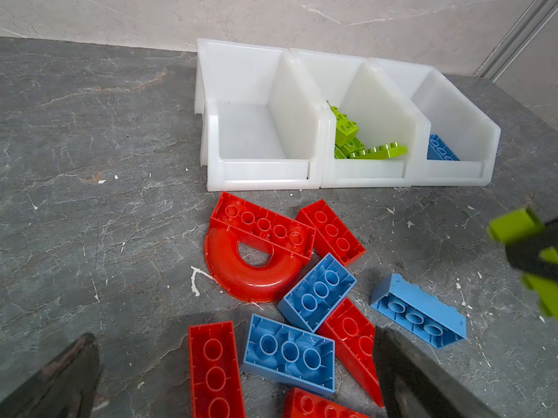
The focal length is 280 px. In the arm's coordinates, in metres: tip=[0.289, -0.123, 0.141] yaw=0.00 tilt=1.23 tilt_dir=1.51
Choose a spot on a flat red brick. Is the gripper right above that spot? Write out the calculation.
Flat red brick: at (216, 385)
Spot straight below the gripper: (207, 412)
Error right in the image ≈ 0.005 m
Error up in the image ≈ 0.014 m
Image right, in the arm's axes = (cos(yaw), sin(yaw)) = (cos(0.00), sin(0.00)) = (1.000, 0.000)
Image up, in the arm's axes = (-sin(yaw), cos(yaw)) = (0.000, 1.000)
Move = error right · image right + error up · image up = 0.005 · (1.000, 0.000) + 0.014 · (0.000, 1.000) = (0.005, 0.014) m
New position = tip + move = (0.289, -0.123) + (0.005, 0.014) = (0.294, -0.109) m
Distance to move = √(0.005² + 0.014²) = 0.015 m
Lined up (within 0.02 m)? 0.015 < 0.02, so yes
